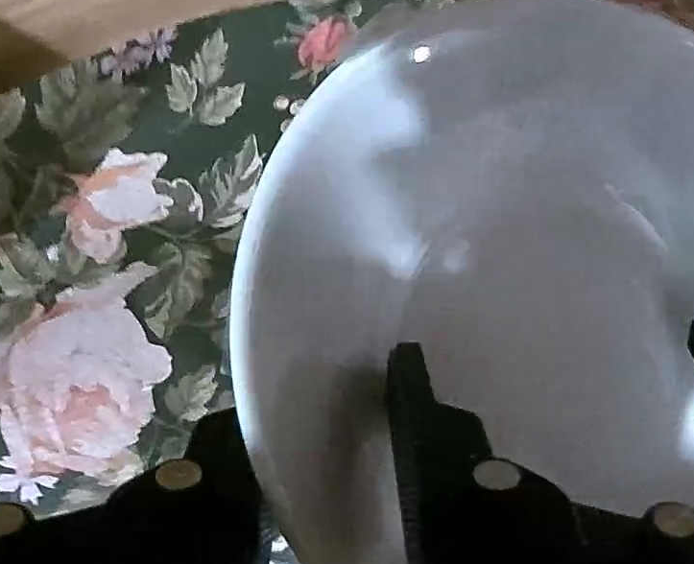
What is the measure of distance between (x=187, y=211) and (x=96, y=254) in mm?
27

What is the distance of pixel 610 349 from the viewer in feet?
0.438

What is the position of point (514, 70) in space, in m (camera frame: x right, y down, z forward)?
(0.037, -0.045, 0.119)

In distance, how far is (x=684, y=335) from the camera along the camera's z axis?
0.134 m

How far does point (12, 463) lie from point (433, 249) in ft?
0.366

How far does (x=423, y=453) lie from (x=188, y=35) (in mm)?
136

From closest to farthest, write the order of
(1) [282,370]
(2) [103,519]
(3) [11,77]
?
(2) [103,519] → (1) [282,370] → (3) [11,77]

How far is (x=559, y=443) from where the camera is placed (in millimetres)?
128

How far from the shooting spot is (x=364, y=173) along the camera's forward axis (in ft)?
0.383

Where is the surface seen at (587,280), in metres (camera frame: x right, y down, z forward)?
(0.059, 0.001, 0.137)

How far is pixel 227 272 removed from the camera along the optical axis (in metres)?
0.144

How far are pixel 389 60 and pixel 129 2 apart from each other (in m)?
0.098

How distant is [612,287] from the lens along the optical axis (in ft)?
0.448

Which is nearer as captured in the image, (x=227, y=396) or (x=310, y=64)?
(x=227, y=396)

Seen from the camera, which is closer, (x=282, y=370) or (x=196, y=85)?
(x=282, y=370)

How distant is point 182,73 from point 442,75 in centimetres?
8.4

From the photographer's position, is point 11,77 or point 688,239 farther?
point 11,77

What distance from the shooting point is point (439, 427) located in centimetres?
9.0

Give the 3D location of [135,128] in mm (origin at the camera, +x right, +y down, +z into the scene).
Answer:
(-61, -43, 158)

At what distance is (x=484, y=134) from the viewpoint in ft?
0.418

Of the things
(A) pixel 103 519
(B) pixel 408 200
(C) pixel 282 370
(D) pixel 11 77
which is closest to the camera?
(A) pixel 103 519

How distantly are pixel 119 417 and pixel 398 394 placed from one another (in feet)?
0.216

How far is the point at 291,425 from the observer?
0.096 meters
